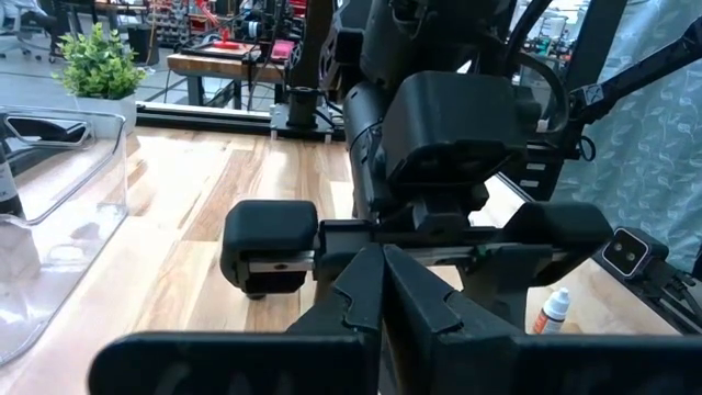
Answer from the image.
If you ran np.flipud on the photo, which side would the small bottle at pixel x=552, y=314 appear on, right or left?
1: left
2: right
2
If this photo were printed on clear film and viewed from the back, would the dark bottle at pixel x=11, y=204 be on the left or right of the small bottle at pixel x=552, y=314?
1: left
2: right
2
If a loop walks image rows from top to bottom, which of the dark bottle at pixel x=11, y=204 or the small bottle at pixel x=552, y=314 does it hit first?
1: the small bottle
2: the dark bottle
2
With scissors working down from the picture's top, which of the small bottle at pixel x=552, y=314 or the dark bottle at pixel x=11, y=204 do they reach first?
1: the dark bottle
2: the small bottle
1
